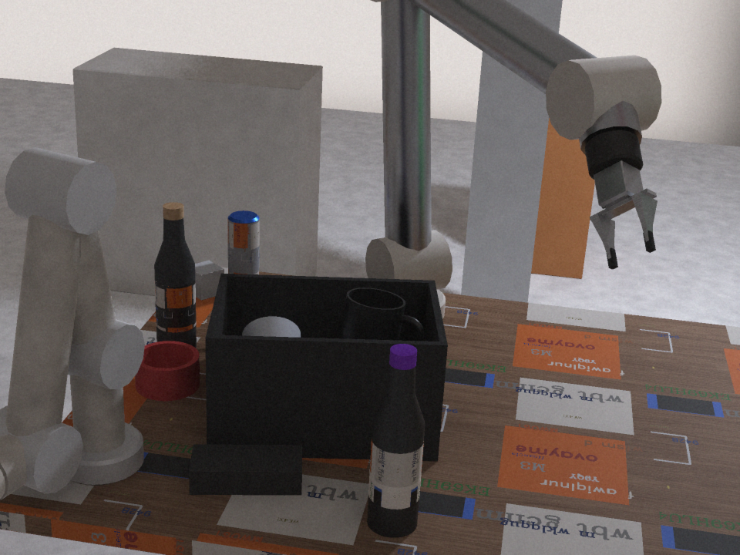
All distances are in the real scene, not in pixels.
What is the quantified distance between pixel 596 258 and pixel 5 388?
2.237 meters

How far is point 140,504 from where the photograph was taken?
132.8 cm

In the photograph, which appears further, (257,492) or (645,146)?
(645,146)

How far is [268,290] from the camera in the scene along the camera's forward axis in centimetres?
155.0

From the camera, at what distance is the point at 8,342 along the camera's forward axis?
11.134 ft

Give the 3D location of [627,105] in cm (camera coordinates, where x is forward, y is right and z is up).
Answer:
(137.8, 32.1, 21.3)

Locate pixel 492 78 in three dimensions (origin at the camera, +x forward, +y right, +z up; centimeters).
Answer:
(307.2, 33.9, 55.3)

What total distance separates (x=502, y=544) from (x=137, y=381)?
1.899ft

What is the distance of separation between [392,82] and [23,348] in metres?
0.733

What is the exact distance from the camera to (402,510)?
1279mm

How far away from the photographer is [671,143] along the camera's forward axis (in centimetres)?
576.0

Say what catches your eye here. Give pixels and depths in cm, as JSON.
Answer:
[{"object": "can", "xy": [243, 243], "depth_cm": 185.5}]

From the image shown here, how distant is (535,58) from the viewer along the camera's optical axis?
1455mm

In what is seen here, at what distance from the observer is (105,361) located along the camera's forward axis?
4.240ft

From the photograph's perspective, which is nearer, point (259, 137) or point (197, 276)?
point (197, 276)

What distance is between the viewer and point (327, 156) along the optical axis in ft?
17.331

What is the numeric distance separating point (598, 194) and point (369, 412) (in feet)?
1.298

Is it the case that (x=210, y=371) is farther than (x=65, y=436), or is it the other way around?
(x=210, y=371)
